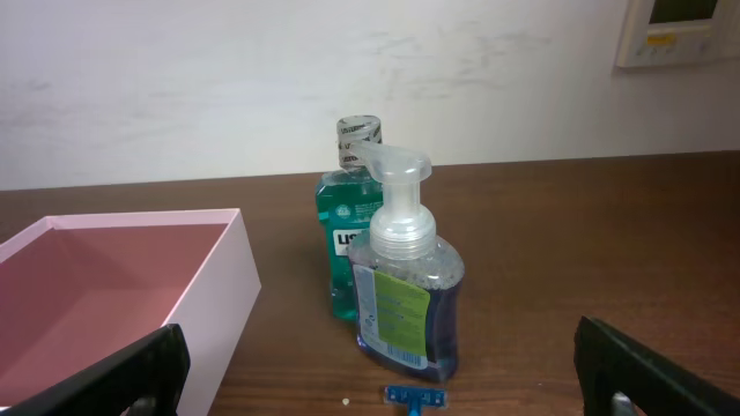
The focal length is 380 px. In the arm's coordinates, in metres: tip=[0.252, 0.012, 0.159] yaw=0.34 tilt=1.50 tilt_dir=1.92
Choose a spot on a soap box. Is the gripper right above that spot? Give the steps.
Soap box: pixel (111, 275)
Spot straight below the gripper: below the image
Error right in the image ≈ -0.274 m
Error up in the image ≈ 0.232 m
Image right, in the arm's axes = (cos(yaw), sin(yaw)) = (cos(0.34), sin(0.34)) = (0.943, 0.333)
Image up, in the arm's axes = (-sin(yaw), cos(yaw)) = (-0.333, 0.943)
Move = error right · image right + error up · image up = -0.274 · (0.943, 0.333) + 0.232 · (-0.333, 0.943) = (-0.336, 0.128) m
New position = tip + move = (0.252, 0.012) + (-0.336, 0.128) = (-0.084, 0.140) m
Distance to move = √((-0.336)² + 0.128²) = 0.360 m
Lined up (within 0.02 m)? 0.360 ≥ 0.02, so no
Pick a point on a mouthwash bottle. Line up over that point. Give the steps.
Mouthwash bottle: pixel (348, 190)
Spot straight below the gripper: below the image
Error right in the image ≈ -0.016 m
Error up in the image ≈ 0.176 m
Image right, in the arm's axes = (cos(yaw), sin(yaw)) = (cos(0.34), sin(0.34)) = (0.943, 0.333)
Image up, in the arm's axes = (-sin(yaw), cos(yaw)) = (-0.333, 0.943)
Move = error right · image right + error up · image up = -0.016 · (0.943, 0.333) + 0.176 · (-0.333, 0.943) = (-0.074, 0.161) m
New position = tip + move = (0.252, 0.012) + (-0.074, 0.161) = (0.178, 0.173) m
Distance to move = √((-0.074)² + 0.161²) = 0.177 m
Already lined up (within 0.02 m)? 0.177 ≥ 0.02, so no
